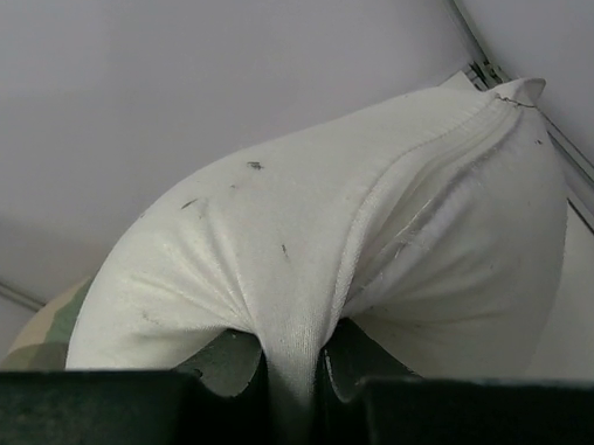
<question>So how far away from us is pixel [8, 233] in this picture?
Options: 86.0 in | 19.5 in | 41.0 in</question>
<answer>41.0 in</answer>
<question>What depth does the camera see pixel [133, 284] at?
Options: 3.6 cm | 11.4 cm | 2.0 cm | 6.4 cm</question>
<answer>11.4 cm</answer>
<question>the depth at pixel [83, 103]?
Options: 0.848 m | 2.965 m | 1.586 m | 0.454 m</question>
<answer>0.848 m</answer>
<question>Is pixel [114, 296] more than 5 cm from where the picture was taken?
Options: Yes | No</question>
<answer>Yes</answer>
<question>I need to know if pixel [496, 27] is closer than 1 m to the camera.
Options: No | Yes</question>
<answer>Yes</answer>
